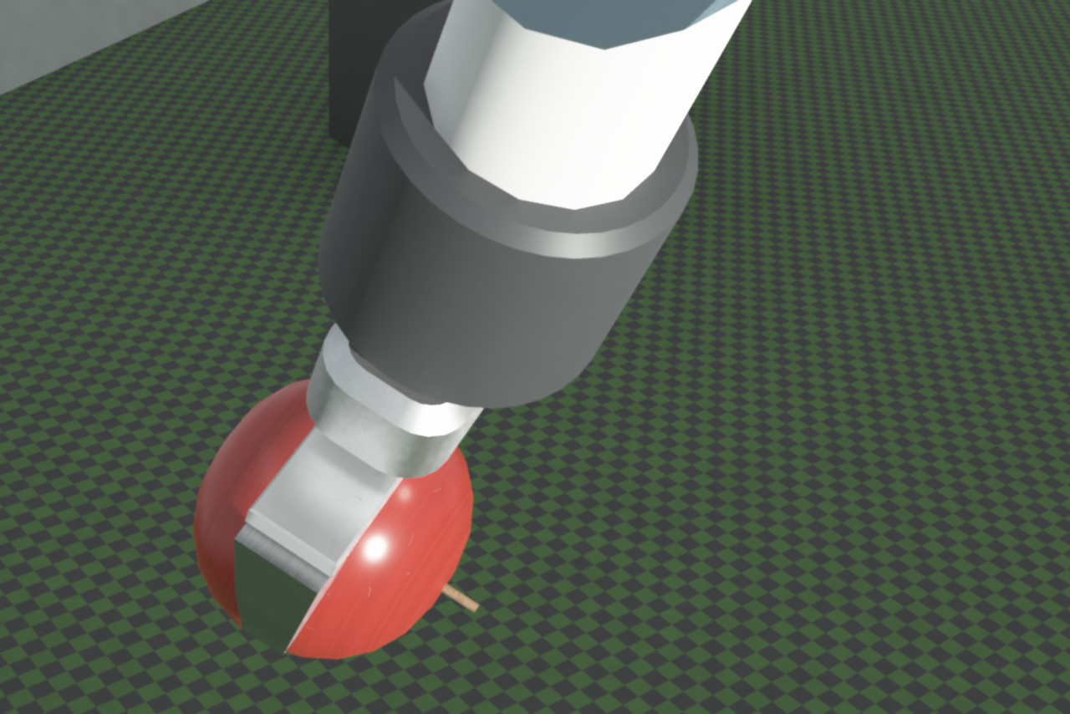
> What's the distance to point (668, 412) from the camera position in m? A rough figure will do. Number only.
2.6
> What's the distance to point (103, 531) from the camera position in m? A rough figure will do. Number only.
2.2
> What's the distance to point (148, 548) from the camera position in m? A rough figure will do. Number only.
2.2
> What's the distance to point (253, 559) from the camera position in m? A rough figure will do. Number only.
0.3
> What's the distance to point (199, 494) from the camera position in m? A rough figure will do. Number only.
0.4
